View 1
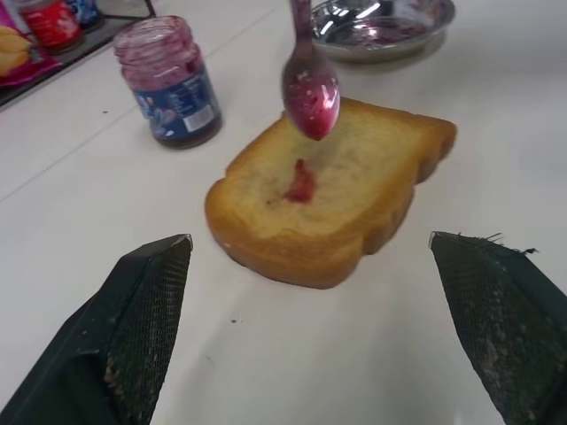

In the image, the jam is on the left.
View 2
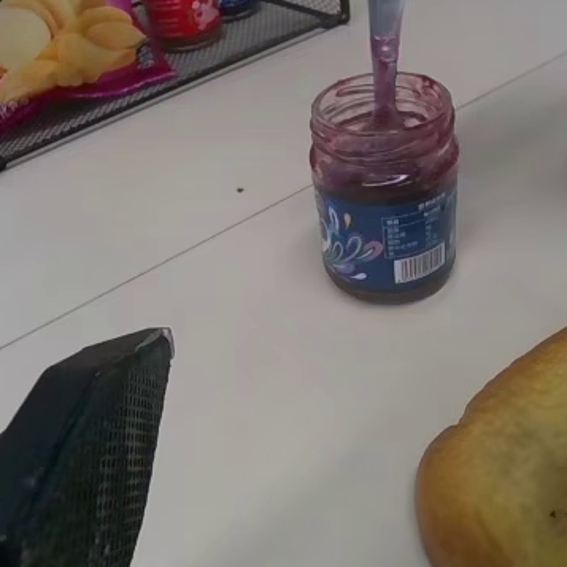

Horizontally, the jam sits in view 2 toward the right.
